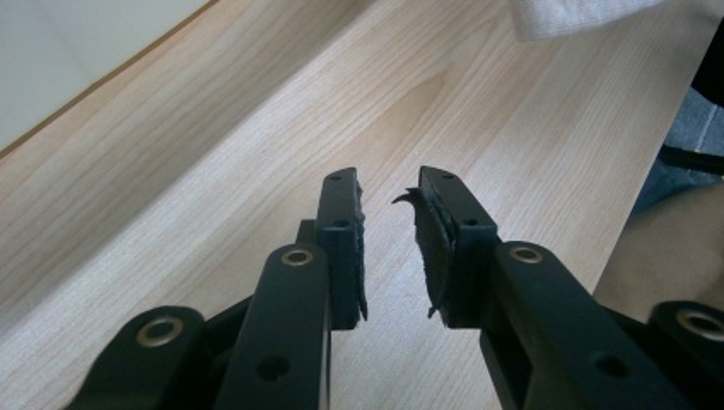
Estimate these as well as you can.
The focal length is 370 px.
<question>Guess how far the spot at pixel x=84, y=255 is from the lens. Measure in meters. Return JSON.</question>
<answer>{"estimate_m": 0.122}</answer>
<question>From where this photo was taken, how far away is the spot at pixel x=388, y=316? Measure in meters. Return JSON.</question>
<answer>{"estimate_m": 0.145}</answer>
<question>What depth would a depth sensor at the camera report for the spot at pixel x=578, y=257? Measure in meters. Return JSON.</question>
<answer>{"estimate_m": 0.177}</answer>
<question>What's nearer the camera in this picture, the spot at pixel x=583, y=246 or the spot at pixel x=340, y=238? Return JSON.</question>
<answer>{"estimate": "spot at pixel x=340, y=238"}</answer>
